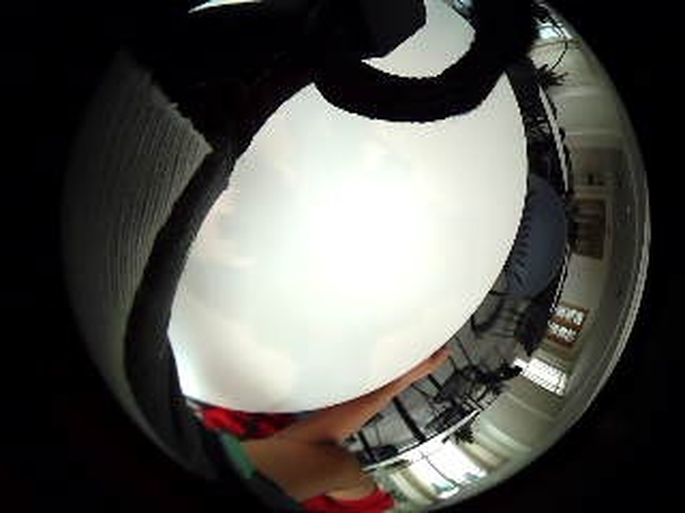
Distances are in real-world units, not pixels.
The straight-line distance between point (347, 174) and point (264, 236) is fifty-nine millimetres.
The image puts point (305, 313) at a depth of ninety-six millimetres.
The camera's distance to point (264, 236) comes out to eighty-three millimetres.
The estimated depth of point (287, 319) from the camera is ninety-four millimetres.
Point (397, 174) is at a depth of ninety-five millimetres.
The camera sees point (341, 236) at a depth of ninety-three millimetres.
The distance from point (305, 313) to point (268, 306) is twenty-three millimetres.
